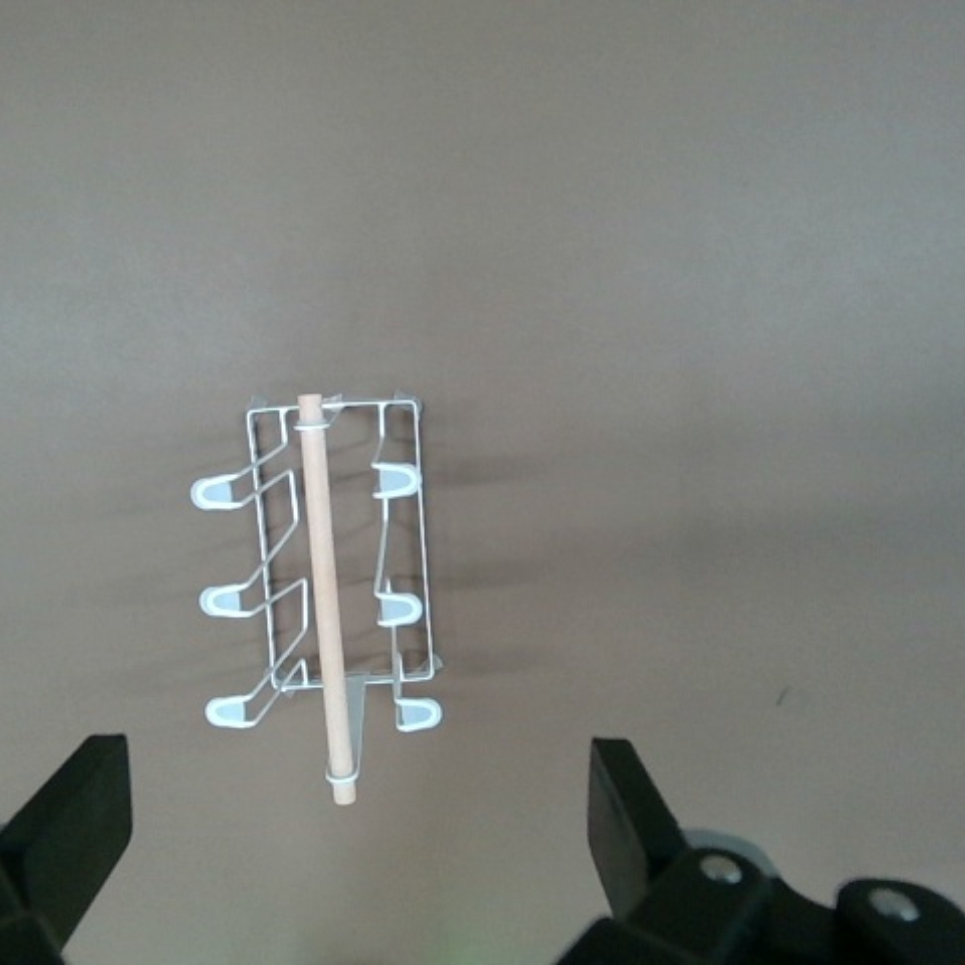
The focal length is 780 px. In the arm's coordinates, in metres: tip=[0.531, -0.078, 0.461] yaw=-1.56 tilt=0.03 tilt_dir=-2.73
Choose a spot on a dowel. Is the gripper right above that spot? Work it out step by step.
Dowel: at (310, 403)
Going straight down, the gripper lands at: (389, 505)
Offset right in the picture ≈ -0.039 m
Offset up in the picture ≈ 0.081 m
Picture right, in the arm's axes = (cos(yaw), sin(yaw)) = (cos(-1.56), sin(-1.56)) = (0.011, -1.000)
Picture up, in the arm's axes = (-sin(yaw), cos(yaw)) = (1.000, 0.011)
Move = offset right × picture right + offset up × picture up = -0.039 × (0.011, -1.000) + 0.081 × (1.000, 0.011) = (0.081, 0.040) m
Goal = tip + move = (0.531, -0.078) + (0.081, 0.040) = (0.612, -0.038) m
Length of the move = √(0.081² + 0.040²) = 0.090 m
Lined up (within 0.02 m)? 0.090 ≥ 0.02, so no
